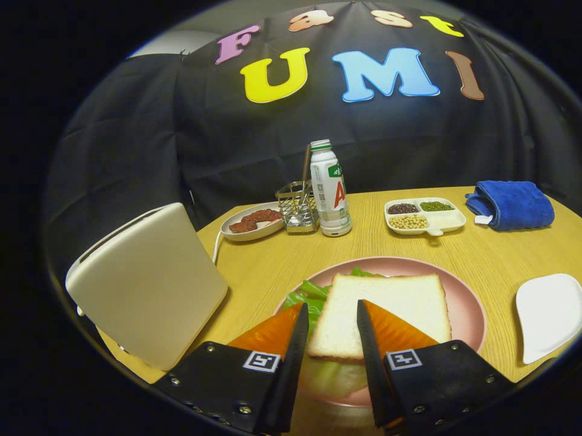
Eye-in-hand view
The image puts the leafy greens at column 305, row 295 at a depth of 208 millimeters.
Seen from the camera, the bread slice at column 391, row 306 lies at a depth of 126 millimeters.
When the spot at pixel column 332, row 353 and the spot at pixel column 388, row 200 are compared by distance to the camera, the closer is the spot at pixel column 332, row 353.
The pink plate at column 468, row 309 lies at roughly 111 millimeters from the camera.
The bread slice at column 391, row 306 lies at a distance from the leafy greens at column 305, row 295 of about 105 millimeters.
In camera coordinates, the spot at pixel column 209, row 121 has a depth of 814 millimeters.
